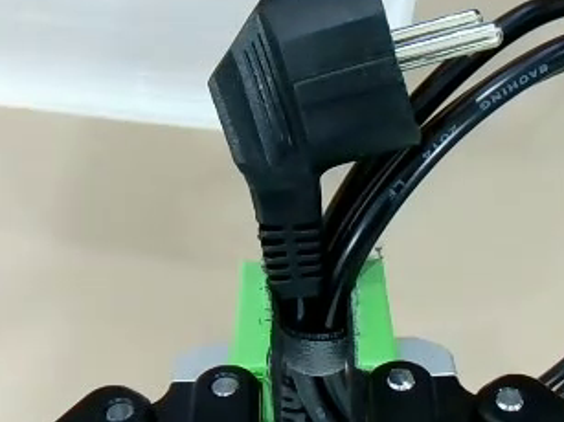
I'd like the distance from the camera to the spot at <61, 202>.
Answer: The depth is 41.1 cm.
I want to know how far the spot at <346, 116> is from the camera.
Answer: Its depth is about 11.8 cm.
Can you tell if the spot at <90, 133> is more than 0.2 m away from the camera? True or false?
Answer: True
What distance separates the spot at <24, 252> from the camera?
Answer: That's 41.8 cm.
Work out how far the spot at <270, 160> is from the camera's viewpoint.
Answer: Roughly 12.5 cm.
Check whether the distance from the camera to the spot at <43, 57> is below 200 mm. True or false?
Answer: False
